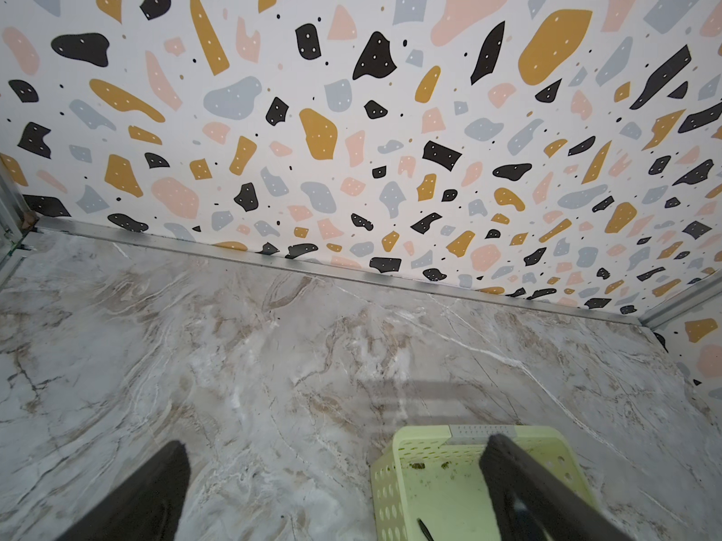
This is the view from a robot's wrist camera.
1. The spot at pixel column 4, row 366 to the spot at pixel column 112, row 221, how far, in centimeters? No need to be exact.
Best guess: 21 cm.
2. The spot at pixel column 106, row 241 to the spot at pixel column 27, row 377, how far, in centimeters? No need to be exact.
Best guess: 18 cm.
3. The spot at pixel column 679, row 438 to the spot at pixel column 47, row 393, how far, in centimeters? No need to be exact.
Best guess: 87 cm.
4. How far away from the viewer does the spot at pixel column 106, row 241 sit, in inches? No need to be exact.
Roughly 15 in from the viewpoint.
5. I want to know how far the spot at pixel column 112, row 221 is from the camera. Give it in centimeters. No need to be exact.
Around 40 cm.
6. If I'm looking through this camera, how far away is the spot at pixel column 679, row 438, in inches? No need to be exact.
That's 21 in.
